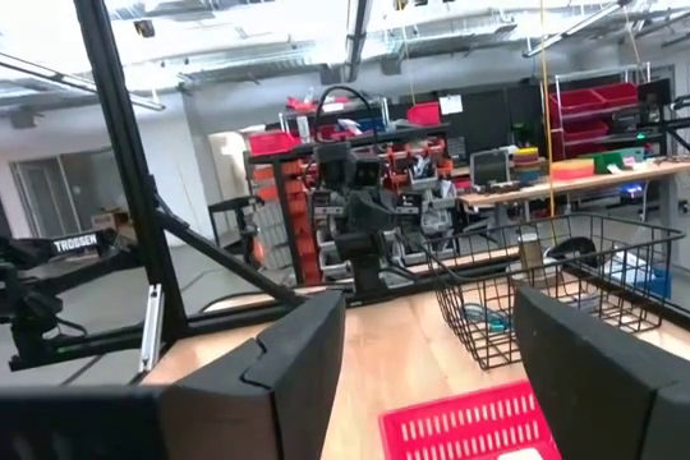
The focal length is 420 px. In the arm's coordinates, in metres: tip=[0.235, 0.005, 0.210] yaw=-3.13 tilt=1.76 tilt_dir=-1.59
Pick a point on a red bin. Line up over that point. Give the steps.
Red bin: pixel (464, 428)
Where the gripper would land: below the image
Offset right in the image ≈ 0.019 m
Offset up in the image ≈ 0.207 m
Image right, in the arm's axes = (cos(yaw), sin(yaw)) = (cos(-3.13), sin(-3.13)) = (-1.000, -0.012)
Image up, in the arm's axes = (-sin(yaw), cos(yaw)) = (0.012, -1.000)
Move = offset right · image right + offset up · image up = 0.019 · (-1.000, -0.012) + 0.207 · (0.012, -1.000) = (-0.017, -0.207) m
Target = tip + move = (0.235, 0.005) + (-0.017, -0.207) = (0.218, -0.202) m
Distance to move = √((-0.017)² + (-0.207)²) = 0.208 m
Lined up to begin with (within 0.02 m)? 0.208 ≥ 0.02, so no
